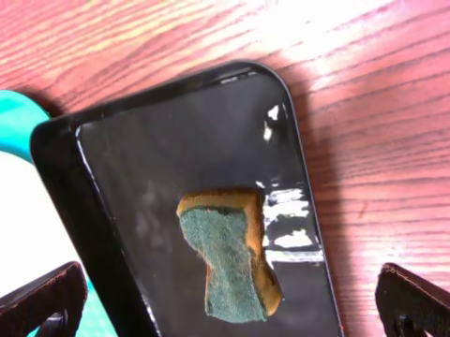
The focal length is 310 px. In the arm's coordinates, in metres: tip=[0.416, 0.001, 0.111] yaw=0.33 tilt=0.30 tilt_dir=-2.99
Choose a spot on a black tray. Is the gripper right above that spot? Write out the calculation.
Black tray: pixel (198, 135)
Where the gripper would land: (282, 159)
Error right in the image ≈ -0.060 m
Error up in the image ≈ 0.011 m
Image right, in the arm's axes = (cos(yaw), sin(yaw)) = (cos(0.33), sin(0.33)) = (0.946, 0.324)
Image up, in the arm's axes = (-sin(yaw), cos(yaw)) = (-0.324, 0.946)
Move = error right × image right + error up × image up = -0.060 × (0.946, 0.324) + 0.011 × (-0.324, 0.946) = (-0.060, -0.009) m
Target = tip + move = (0.416, 0.001) + (-0.060, -0.009) = (0.356, -0.008) m
Length of the move = √((-0.060)² + (-0.009)²) = 0.061 m
Lined up (within 0.02 m)? 0.061 ≥ 0.02, so no
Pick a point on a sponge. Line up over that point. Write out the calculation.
Sponge: pixel (218, 213)
Where the gripper would land: (282, 159)
Error right in the image ≈ -0.035 m
Error up in the image ≈ -0.030 m
Image right, in the arm's axes = (cos(yaw), sin(yaw)) = (cos(0.33), sin(0.33)) = (0.946, 0.324)
Image up, in the arm's axes = (-sin(yaw), cos(yaw)) = (-0.324, 0.946)
Move = error right × image right + error up × image up = -0.035 × (0.946, 0.324) + (-0.030) × (-0.324, 0.946) = (-0.023, -0.040) m
Target = tip + move = (0.416, 0.001) + (-0.023, -0.040) = (0.393, -0.039) m
Length of the move = √((-0.023)² + (-0.040)²) = 0.046 m
Lined up before the move (within 0.02 m)? 0.046 ≥ 0.02, so no
